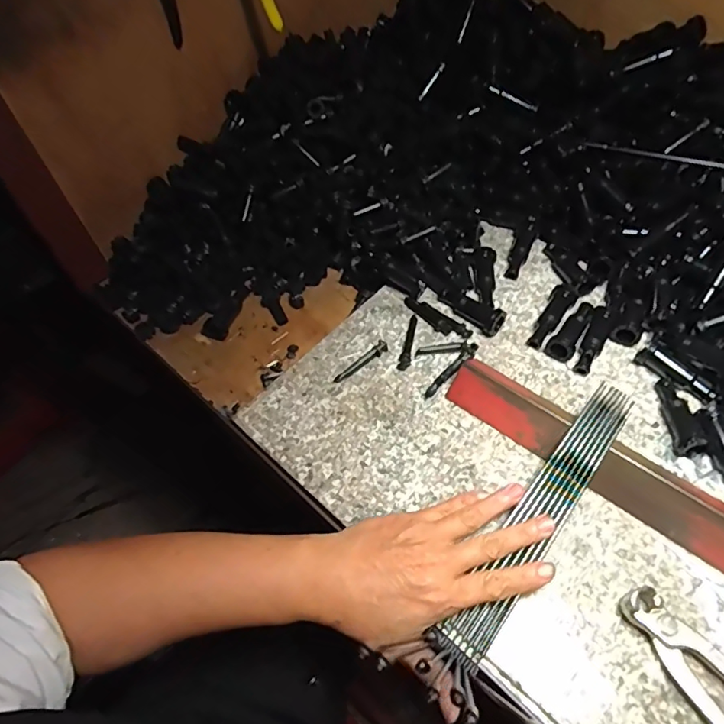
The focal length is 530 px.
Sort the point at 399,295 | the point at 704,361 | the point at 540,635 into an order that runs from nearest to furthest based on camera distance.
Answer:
the point at 540,635, the point at 704,361, the point at 399,295

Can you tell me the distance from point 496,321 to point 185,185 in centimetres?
36.4

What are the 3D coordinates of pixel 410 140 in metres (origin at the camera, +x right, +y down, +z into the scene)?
(0.052, -0.236, 0.564)

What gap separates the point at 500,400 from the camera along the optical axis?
1.449 feet

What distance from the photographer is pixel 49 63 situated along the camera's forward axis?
1.427 feet

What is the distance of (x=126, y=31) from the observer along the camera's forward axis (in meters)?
0.458

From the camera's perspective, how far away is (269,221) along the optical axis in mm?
579

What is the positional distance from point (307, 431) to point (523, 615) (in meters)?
0.214

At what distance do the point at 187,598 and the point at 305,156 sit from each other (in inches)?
17.16

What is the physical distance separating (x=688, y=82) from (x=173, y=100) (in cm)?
53.7

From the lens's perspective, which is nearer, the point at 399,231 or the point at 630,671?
the point at 630,671

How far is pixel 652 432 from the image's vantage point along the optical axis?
0.432 metres

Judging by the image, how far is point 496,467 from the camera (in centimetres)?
42.4

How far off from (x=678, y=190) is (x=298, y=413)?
0.421 meters

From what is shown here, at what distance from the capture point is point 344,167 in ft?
1.875

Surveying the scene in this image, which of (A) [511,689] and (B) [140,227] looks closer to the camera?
(A) [511,689]

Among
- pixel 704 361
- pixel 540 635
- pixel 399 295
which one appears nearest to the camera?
pixel 540 635

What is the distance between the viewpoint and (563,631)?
0.355 metres

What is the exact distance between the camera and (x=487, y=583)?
351 millimetres

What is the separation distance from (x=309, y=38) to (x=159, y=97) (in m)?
0.182

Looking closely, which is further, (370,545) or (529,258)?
(529,258)

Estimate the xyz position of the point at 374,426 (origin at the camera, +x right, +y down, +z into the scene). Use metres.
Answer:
(0.011, 0.055, 0.450)

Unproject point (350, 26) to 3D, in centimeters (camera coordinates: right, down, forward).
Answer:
(-1.3, -40.7, 64.2)
